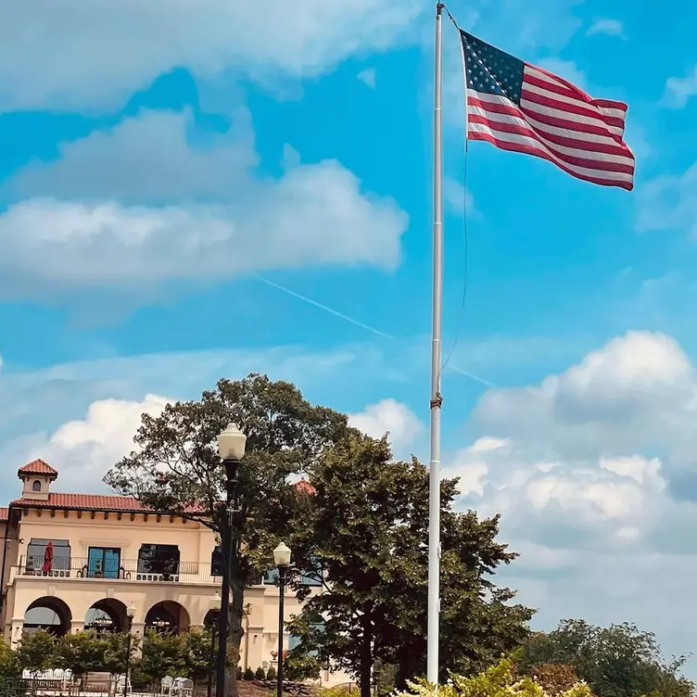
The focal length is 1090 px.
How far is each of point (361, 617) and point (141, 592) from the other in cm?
2497

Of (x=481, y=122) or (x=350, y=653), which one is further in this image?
(x=350, y=653)

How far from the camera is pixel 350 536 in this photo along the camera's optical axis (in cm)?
3634

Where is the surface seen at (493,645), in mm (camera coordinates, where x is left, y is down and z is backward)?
(-4851, 9934, -36344)

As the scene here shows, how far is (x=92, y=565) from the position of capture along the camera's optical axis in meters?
61.6

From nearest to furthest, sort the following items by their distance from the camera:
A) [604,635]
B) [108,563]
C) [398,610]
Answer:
1. [398,610]
2. [604,635]
3. [108,563]

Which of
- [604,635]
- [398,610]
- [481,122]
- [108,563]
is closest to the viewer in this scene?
[481,122]

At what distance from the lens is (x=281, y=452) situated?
162ft

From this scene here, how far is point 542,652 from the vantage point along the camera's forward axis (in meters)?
48.0

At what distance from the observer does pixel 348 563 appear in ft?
119

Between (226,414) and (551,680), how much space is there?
2294 centimetres

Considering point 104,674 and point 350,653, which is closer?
point 350,653

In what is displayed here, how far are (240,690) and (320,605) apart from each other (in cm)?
1874

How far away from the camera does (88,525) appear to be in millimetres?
62500

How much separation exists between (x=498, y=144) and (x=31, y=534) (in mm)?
52385

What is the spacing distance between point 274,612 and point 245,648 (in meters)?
2.80

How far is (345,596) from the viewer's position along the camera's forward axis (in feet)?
118

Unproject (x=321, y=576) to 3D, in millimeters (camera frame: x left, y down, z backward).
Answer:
(956, 7956, -38000)

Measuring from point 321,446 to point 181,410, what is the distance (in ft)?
22.5

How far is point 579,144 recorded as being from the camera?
1576 cm

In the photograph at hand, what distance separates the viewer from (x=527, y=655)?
48.1 metres

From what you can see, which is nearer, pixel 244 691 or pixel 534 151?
pixel 534 151

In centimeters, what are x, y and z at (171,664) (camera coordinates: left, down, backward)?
(813, 1445, -4975)
